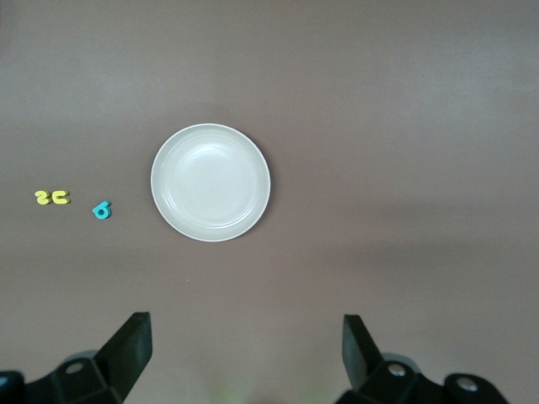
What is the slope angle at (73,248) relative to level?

0°

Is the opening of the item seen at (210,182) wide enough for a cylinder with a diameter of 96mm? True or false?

True

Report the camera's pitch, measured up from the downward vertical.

12°

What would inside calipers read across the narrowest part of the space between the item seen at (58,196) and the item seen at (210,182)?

156mm

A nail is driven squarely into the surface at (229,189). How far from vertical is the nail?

1°

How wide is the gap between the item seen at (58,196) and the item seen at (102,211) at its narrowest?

44mm

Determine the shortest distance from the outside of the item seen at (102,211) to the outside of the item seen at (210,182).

88mm

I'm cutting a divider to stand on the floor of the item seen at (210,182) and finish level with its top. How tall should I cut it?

19mm

